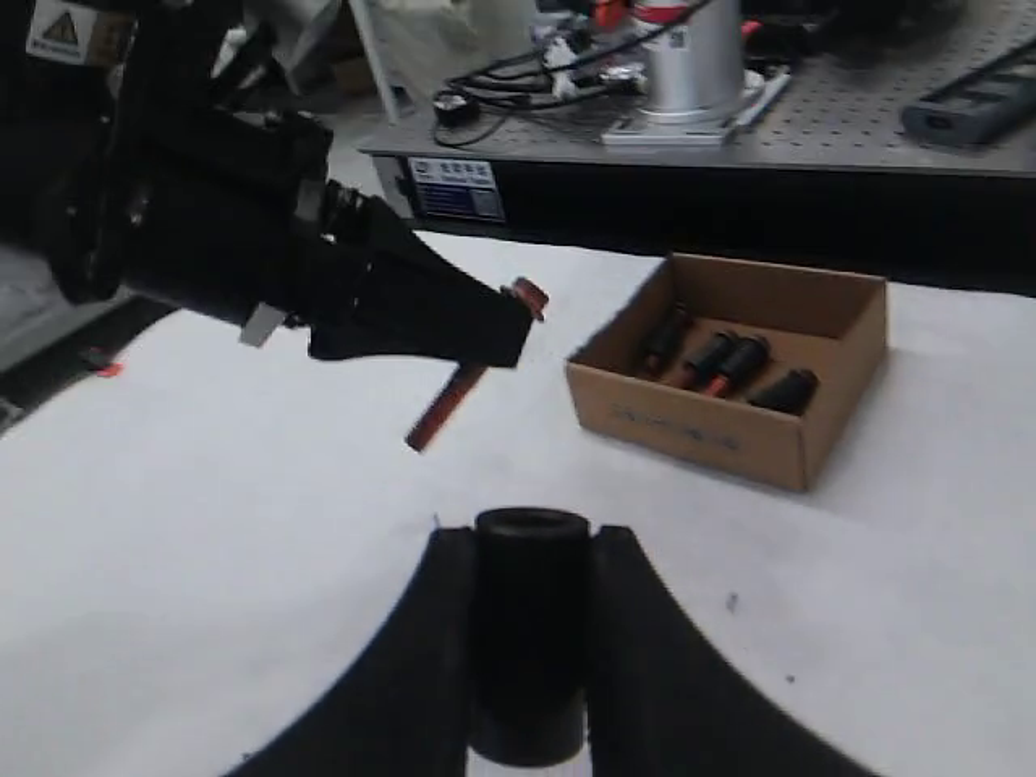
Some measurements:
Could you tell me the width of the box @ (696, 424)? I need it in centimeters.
16.3 cm
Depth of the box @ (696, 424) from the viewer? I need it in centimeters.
Roughly 44.9 cm.
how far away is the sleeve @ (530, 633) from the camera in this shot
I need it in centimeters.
I'd estimate 10.2 cm.
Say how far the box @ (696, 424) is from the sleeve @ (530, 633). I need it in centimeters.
Best guess: 36.0 cm.
